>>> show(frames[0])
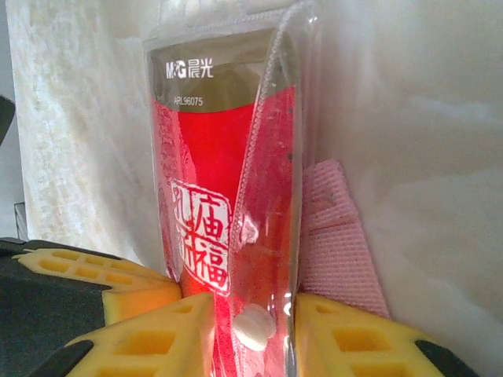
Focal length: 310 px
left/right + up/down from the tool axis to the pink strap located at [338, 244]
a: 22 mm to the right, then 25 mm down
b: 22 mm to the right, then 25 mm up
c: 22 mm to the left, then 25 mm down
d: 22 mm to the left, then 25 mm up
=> b
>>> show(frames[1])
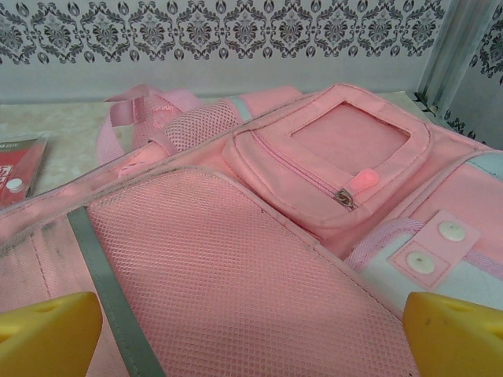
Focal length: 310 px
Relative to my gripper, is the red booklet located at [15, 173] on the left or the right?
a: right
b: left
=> b
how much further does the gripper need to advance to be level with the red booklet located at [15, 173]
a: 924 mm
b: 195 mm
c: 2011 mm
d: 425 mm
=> b
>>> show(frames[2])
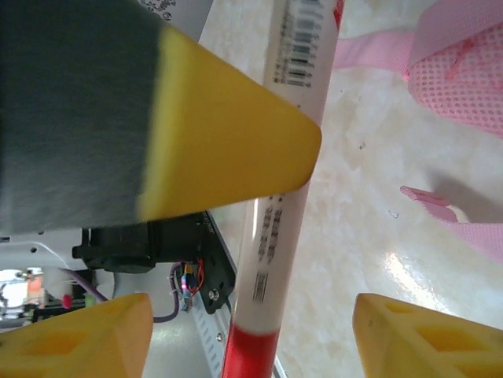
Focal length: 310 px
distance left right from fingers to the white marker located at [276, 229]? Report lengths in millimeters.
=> 6 mm to the right
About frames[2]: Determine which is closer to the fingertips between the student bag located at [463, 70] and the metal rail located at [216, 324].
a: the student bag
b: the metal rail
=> a
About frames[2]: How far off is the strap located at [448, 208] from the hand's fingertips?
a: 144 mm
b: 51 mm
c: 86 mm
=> a
